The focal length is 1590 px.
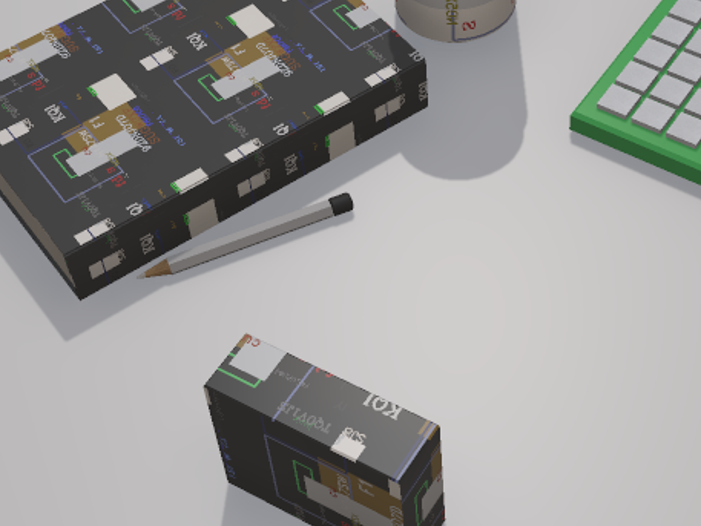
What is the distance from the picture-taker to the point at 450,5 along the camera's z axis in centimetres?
80.5

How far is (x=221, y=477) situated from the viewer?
2.226 ft

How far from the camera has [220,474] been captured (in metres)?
0.68

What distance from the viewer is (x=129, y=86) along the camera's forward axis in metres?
0.78

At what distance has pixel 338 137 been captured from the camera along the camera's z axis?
0.78m

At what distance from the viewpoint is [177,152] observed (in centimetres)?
75.2

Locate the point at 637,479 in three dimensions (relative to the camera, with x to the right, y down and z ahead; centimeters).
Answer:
(12.0, 9.0, 66.2)

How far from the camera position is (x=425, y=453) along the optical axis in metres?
0.60

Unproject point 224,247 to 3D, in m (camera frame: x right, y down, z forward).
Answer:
(-0.059, -0.007, 0.748)

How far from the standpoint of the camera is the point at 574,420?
0.68 meters

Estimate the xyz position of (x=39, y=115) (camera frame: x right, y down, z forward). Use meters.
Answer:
(-0.150, -0.071, 0.774)

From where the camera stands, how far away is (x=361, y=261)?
74.6 cm
